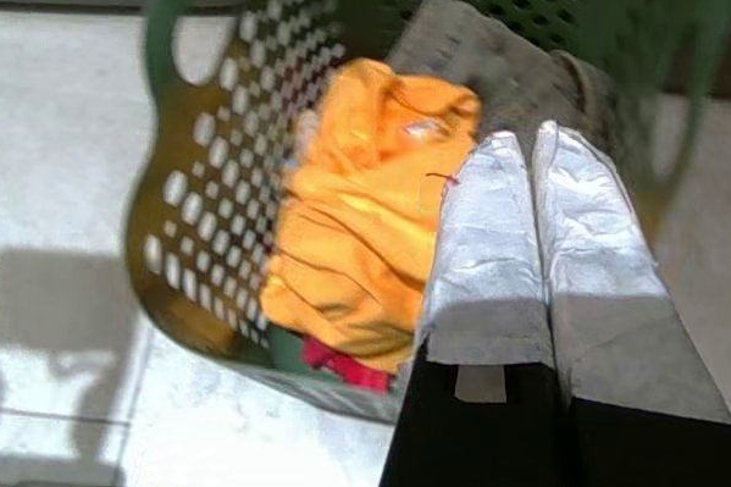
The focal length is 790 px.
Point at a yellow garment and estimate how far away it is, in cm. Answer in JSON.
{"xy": [397, 120], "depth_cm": 56.3}
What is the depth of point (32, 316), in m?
0.670
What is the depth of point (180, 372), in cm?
65.9
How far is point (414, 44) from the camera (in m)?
0.614
